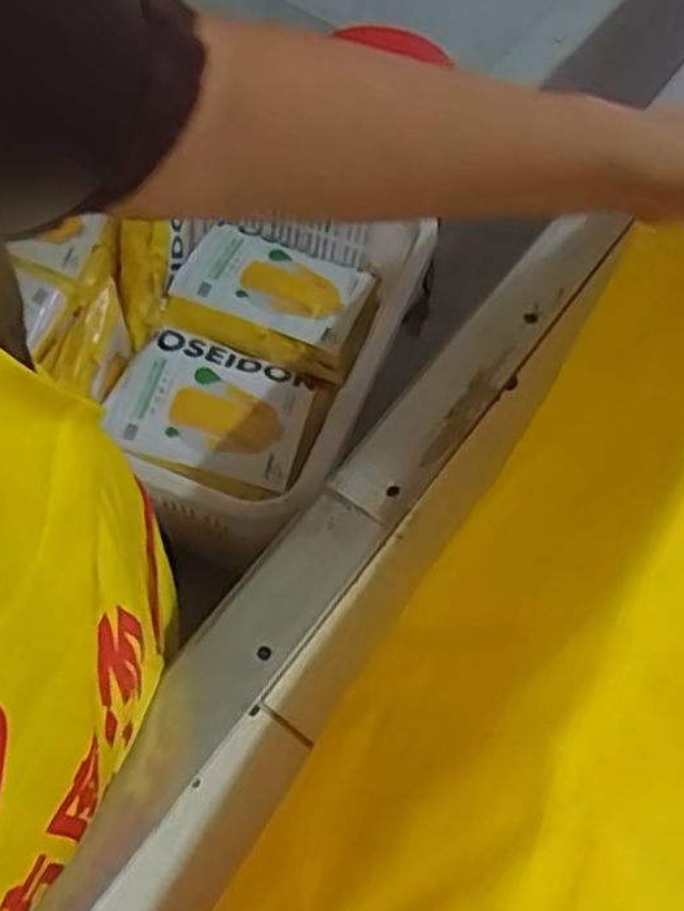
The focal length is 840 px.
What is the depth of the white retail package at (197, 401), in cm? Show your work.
Endpoints: (110, 391), (302, 461)
Real size ≈ 29.3 cm
Size in pixels = sqrt((302 - 110)^2 + (461 - 391)^2) = 204 px
Depth = focal length * real size / size in pixels = 840 * 29.3 / 204 = 120.6 cm
